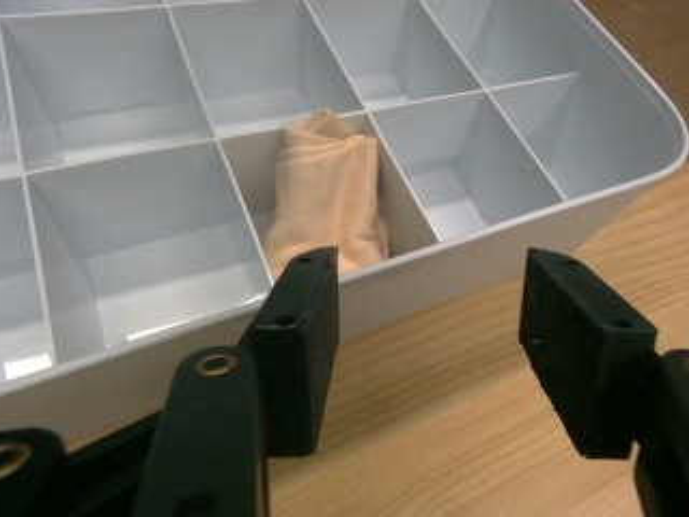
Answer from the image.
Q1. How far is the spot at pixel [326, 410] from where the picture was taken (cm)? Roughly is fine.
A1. Approx. 19 cm.

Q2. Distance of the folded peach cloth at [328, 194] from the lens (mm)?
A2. Approx. 184 mm.

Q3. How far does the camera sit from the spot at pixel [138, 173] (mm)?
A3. Approx. 177 mm.

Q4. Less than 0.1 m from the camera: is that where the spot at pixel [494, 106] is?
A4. No.

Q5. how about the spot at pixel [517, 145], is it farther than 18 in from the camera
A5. No.

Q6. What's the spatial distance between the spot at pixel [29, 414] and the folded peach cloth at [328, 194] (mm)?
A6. Approx. 114 mm.

